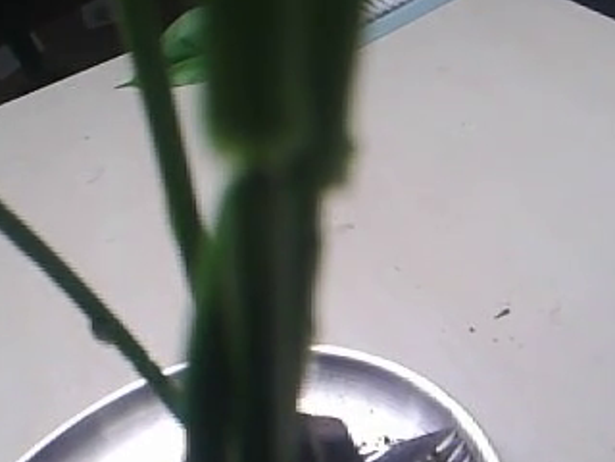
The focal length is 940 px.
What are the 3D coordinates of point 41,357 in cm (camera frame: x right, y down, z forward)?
(-11.2, 5.3, 39.5)

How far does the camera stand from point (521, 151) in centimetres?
40.2

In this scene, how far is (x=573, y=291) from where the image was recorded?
322mm

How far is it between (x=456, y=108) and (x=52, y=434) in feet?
0.777

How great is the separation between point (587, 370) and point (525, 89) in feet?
0.610

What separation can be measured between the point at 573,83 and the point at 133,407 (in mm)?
243

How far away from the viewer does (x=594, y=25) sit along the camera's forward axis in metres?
0.472

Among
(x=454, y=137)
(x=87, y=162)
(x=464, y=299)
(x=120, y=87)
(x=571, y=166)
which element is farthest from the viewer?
(x=120, y=87)

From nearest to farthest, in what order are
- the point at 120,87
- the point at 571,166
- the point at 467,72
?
the point at 571,166
the point at 467,72
the point at 120,87

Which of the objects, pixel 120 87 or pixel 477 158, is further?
pixel 120 87

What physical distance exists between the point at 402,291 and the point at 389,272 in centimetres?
1.4

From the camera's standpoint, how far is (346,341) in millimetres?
337

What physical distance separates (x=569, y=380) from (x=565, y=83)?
187 mm

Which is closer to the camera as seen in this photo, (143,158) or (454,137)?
(454,137)

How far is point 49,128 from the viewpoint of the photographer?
603 millimetres

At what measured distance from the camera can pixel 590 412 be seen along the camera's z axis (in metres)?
0.278

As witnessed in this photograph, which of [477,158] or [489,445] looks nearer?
[489,445]

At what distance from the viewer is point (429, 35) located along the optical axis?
52.6 centimetres

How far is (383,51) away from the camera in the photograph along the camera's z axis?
529mm

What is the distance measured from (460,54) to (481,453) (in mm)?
278

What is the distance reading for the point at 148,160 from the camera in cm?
51.5

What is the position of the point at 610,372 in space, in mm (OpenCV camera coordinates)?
(91, 43, 289)

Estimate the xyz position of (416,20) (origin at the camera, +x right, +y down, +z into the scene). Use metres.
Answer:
(0.062, -0.121, 0.549)
